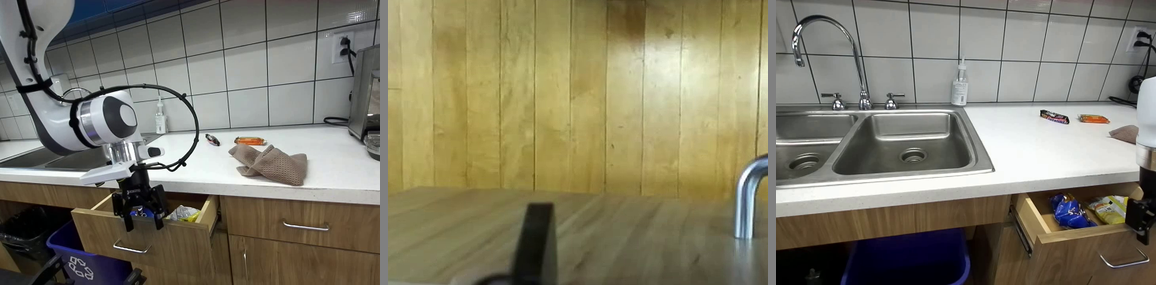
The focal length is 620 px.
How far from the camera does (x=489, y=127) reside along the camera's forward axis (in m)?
1.018

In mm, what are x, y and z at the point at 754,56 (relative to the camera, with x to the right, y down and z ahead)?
(264, -129, 925)

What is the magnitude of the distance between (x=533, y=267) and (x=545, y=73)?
2.886ft

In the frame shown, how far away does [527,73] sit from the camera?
1.001 m

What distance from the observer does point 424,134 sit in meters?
1.043

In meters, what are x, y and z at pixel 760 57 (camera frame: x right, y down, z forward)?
(0.273, -0.128, 0.924)

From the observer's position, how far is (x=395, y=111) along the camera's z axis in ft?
3.455

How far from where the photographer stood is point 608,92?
3.197 feet

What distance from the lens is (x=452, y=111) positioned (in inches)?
40.61

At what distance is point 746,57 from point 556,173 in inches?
13.61

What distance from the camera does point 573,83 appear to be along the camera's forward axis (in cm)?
98.6

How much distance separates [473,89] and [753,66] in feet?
1.459

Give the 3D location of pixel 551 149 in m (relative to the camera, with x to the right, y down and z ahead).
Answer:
(-0.041, 0.011, 0.997)

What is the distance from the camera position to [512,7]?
1.003 metres

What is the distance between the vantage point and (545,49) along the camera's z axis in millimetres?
993

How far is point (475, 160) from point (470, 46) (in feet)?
0.610
